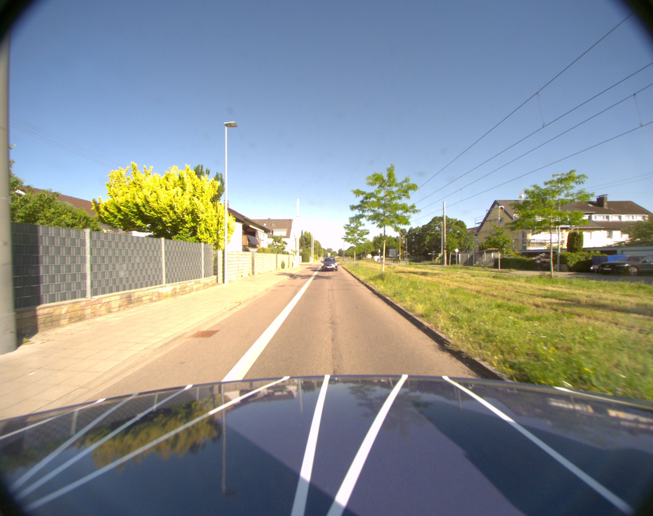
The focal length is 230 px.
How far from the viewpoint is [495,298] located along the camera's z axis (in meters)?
8.39

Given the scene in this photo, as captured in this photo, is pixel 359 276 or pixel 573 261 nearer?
pixel 359 276

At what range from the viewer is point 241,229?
1112 inches

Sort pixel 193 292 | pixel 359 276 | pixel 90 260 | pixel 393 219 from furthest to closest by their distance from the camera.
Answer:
pixel 359 276 > pixel 393 219 > pixel 193 292 > pixel 90 260

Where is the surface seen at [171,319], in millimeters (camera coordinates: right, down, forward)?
(-4120, 1552, 6061)

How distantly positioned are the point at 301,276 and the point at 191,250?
11.5m

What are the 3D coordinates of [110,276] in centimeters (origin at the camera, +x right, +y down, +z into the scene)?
(-581, 43, 612)

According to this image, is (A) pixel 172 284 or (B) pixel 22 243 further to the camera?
(A) pixel 172 284

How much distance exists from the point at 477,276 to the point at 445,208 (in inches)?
1057

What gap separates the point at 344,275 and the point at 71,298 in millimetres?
17280

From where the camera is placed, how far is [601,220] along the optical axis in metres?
37.3

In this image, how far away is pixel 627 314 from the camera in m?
5.90

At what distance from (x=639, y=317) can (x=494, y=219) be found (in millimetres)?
44181

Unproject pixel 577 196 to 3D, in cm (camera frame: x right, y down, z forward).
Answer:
(1358, -347, 1245)

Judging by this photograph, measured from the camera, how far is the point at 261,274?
64.4 feet

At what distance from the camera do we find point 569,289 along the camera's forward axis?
1082 cm

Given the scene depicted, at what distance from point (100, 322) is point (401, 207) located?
1373cm

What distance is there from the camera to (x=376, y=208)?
11398 millimetres

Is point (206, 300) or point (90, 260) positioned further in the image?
point (206, 300)

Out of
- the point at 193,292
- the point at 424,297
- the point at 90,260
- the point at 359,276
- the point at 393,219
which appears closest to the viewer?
the point at 90,260

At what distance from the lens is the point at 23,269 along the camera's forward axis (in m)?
4.39

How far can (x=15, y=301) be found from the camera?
13.4ft

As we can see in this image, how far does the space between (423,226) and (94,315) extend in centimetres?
6834
